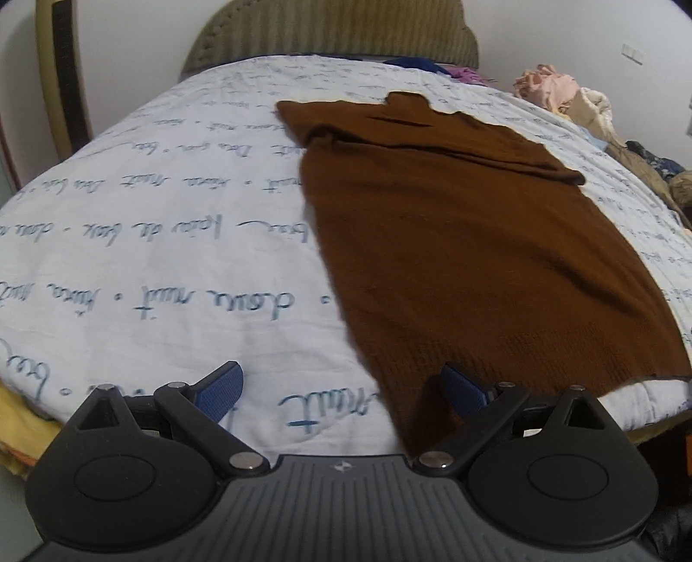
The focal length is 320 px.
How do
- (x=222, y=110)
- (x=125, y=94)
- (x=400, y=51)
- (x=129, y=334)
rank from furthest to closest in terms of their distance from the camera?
(x=400, y=51)
(x=125, y=94)
(x=222, y=110)
(x=129, y=334)

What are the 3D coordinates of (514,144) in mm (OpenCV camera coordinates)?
(272, -226, 417)

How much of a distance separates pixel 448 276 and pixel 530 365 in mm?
78

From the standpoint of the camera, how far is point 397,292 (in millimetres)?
185

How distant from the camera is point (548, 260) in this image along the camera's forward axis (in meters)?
0.220

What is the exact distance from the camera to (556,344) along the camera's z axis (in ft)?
0.537

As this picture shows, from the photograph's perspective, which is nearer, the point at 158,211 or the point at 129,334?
the point at 129,334

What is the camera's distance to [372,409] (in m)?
0.136

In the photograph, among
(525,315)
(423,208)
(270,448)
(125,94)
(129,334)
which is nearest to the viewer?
(270,448)

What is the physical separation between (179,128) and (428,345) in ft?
1.111

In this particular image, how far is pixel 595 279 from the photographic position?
0.678 feet

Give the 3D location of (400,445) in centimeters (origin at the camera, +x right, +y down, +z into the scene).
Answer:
(2.5, 6.9, 12.6)

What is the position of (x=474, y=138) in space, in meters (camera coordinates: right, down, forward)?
(0.190, -0.215, 0.398)

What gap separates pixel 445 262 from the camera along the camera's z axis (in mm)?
207

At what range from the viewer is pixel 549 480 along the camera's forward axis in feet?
0.148

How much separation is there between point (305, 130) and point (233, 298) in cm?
22.6

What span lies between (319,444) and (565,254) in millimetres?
244

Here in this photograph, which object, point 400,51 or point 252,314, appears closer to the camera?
point 252,314

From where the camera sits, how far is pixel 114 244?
18.1 cm

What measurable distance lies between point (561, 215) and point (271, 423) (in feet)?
1.148

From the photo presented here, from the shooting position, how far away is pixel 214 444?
0.208 ft

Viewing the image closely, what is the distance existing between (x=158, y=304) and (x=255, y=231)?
3.33 inches

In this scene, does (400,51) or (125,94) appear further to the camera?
(400,51)
